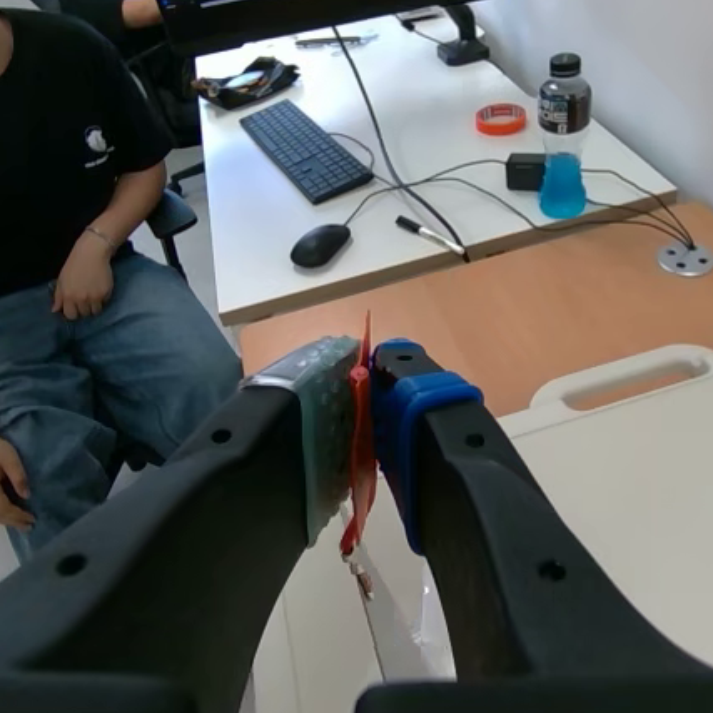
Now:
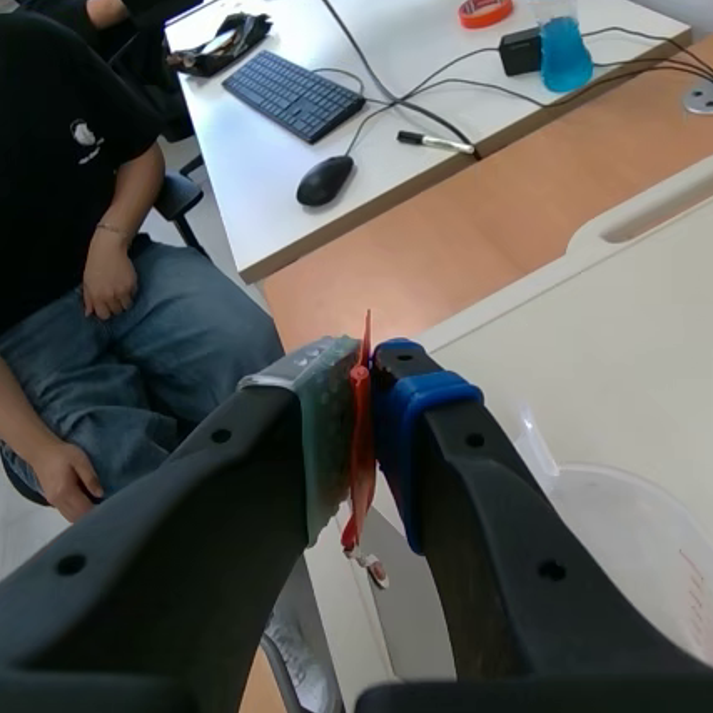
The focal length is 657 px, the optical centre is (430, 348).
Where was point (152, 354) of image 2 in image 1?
[109, 364]
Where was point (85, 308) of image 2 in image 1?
[54, 303]
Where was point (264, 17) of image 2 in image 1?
[294, 67]
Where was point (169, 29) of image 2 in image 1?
[200, 58]
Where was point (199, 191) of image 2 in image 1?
[194, 217]
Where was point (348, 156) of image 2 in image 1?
[346, 226]
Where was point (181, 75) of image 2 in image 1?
[201, 100]
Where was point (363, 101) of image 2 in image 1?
[371, 176]
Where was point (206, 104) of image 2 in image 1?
[220, 135]
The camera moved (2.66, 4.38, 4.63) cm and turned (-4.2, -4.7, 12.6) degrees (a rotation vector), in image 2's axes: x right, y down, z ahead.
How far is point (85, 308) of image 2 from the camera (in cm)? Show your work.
Match in image 1: (54, 303)
Lens distortion: small
Corrected for the turn = (54, 303) rotated by (4.2, 4.7, -12.6) degrees = (115, 332)
Disparity in x = 115 - 85 = 30 px
Pixels from centre = 115 - 430 = -315 px
Depth = (focal length · move right - pixels from centre · move ahead) / disparity = (657 · 2.66 - (-315) · 4.63) / 30 = (1747.62 - (-1458.45)) / 30 = 3206.07 / 30 = 106.9 cm
